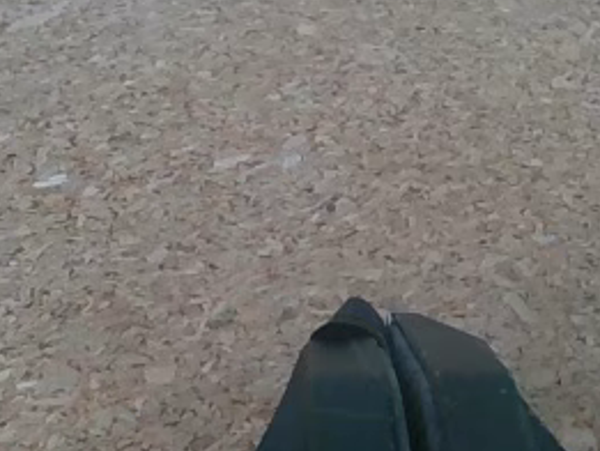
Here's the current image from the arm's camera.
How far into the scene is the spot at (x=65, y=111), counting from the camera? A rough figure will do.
141 millimeters
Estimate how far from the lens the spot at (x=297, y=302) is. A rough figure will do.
116 millimeters
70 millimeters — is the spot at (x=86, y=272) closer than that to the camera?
nope
